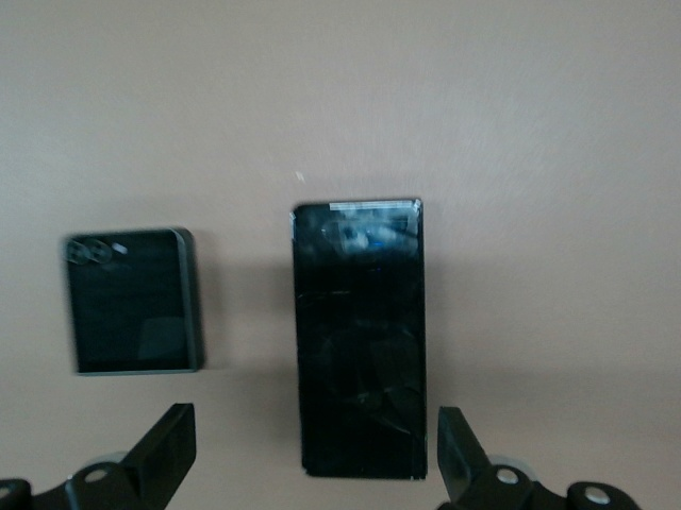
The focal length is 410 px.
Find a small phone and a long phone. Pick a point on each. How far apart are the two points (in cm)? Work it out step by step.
Small phone: pixel (133, 303), depth ≈ 23.3 cm
Long phone: pixel (359, 340), depth ≈ 22.4 cm
Gap across the image ≈ 12.9 cm
Depth gap = 23.3 - 22.4 = 0.9 cm
Total distance = sqrt(gap across the image^2 + depth gap^2) = sqrt(12.9^2 + 0.9^2) = 12.9 cm
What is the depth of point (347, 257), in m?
0.221
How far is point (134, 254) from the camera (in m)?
0.230
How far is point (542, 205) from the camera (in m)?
0.222
